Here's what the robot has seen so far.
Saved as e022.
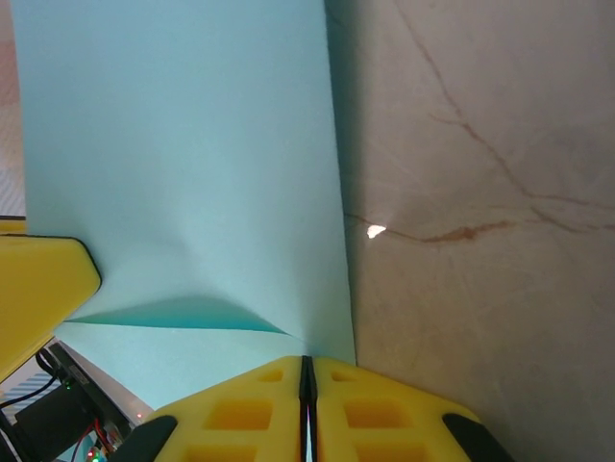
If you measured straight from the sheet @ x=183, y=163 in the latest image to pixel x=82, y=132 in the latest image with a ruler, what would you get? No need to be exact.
approx. 3 cm
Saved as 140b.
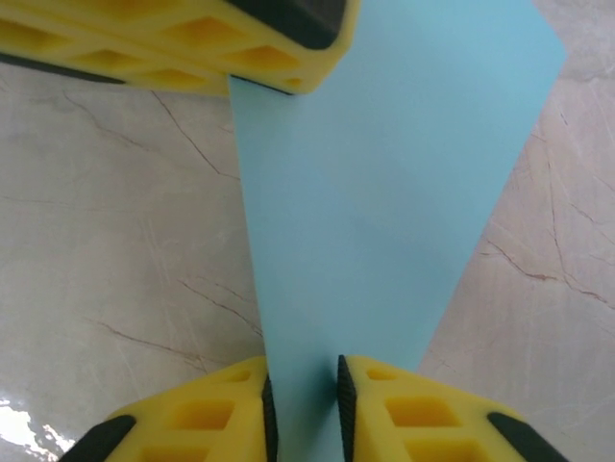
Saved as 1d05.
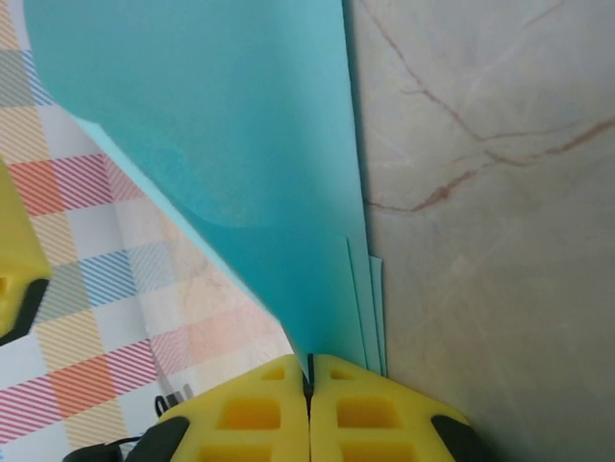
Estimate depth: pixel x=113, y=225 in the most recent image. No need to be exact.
approx. 67 cm
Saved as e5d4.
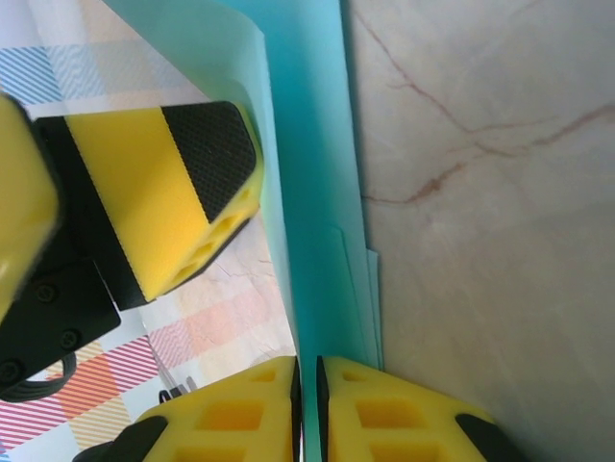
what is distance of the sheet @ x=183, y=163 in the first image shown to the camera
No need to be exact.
approx. 8 cm
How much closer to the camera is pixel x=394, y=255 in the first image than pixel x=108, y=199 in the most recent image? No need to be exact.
4 cm
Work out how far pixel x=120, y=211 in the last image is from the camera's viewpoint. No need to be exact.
approx. 10 cm
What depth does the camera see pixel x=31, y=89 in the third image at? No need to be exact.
approx. 60 cm
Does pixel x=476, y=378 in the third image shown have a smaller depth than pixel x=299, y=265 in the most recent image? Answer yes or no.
yes
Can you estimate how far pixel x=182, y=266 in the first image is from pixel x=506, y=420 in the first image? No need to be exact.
approx. 8 cm
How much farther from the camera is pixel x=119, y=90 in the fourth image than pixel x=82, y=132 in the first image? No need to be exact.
14 cm
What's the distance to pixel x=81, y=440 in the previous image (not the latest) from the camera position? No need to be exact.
approx. 66 cm
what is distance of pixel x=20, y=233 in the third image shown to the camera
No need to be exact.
approx. 9 cm
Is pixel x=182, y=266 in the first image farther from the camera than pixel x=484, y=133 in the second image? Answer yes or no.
no
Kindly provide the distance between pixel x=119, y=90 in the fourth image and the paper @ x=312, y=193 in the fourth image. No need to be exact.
approx. 20 cm
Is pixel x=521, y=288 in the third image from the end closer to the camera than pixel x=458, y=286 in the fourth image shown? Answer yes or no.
no
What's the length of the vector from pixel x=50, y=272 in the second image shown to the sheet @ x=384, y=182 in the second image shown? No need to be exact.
approx. 9 cm
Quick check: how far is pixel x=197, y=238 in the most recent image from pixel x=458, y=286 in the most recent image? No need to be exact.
approx. 6 cm
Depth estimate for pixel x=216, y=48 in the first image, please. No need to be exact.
approx. 7 cm
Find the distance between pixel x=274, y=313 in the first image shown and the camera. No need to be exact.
approx. 9 cm
